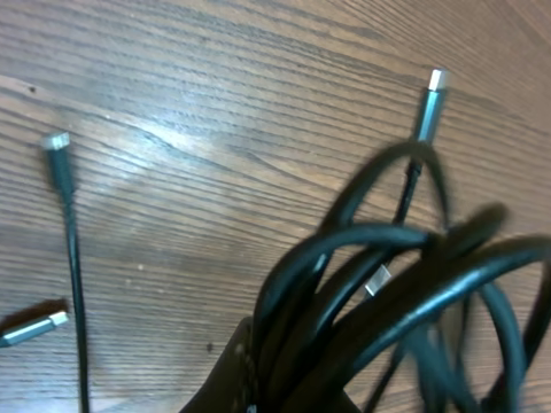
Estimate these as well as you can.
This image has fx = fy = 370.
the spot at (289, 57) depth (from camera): 0.256 m.
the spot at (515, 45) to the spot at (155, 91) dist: 0.366 m.
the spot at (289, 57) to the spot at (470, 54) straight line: 0.195 m.
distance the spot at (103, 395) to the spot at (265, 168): 0.169 m.
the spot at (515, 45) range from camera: 0.374 m.
